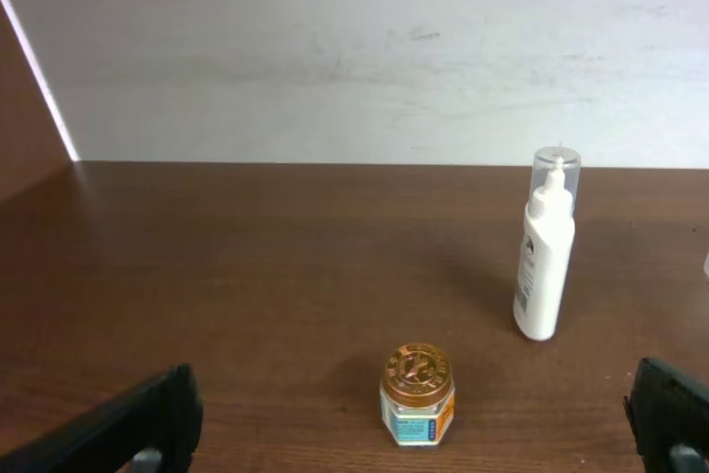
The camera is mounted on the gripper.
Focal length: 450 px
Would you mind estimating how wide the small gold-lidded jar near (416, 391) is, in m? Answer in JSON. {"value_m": 0.043}
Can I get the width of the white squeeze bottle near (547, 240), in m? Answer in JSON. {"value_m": 0.033}
